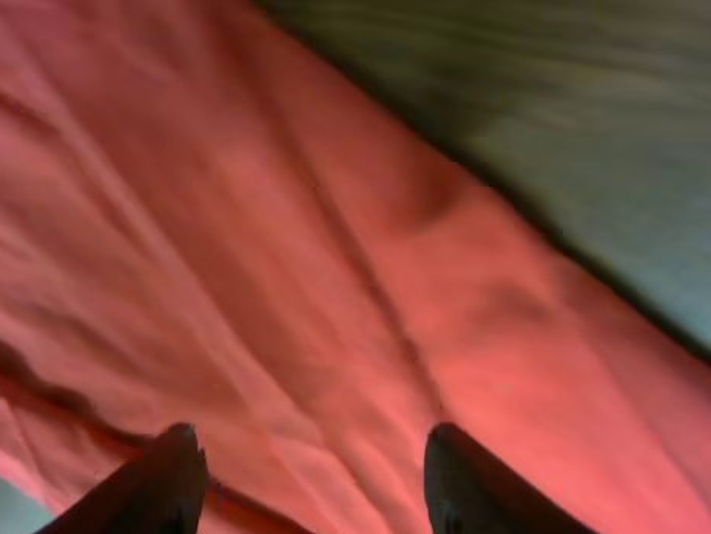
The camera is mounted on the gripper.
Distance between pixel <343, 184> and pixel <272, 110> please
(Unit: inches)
Around 1.2 inches, point to point.
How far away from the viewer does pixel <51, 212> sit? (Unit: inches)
Maybe 7.5 inches.
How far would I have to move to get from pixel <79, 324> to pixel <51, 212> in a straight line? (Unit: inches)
2.0 inches
